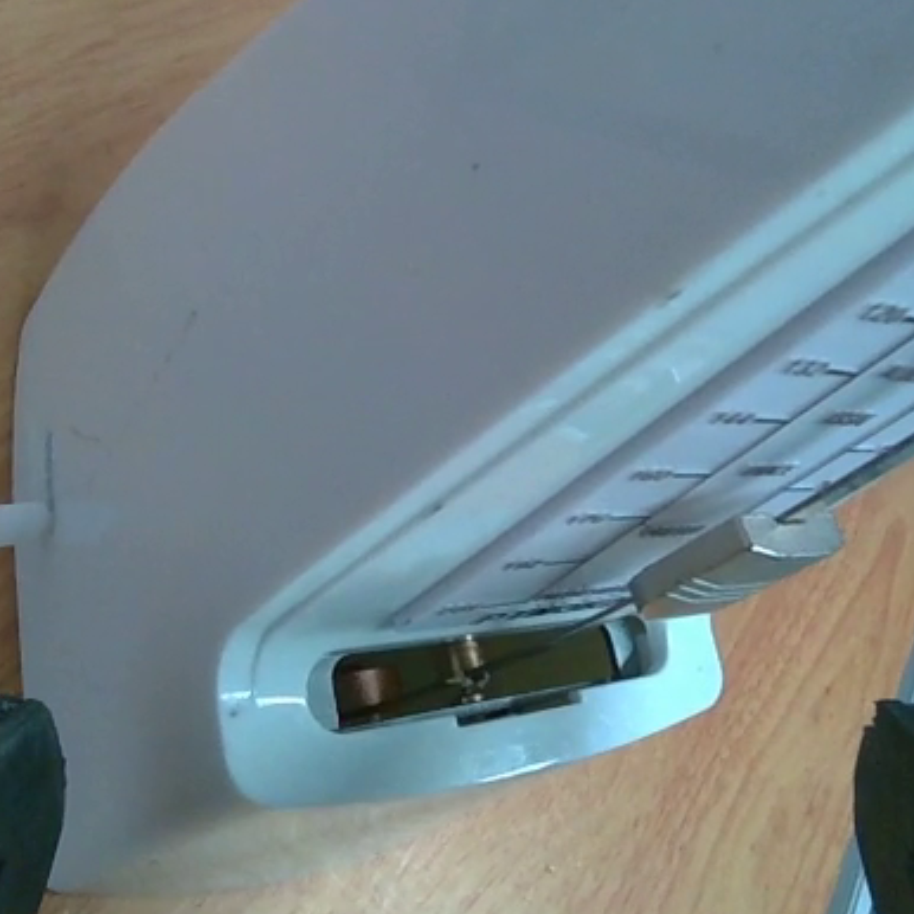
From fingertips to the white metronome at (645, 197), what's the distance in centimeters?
roughly 6.1cm
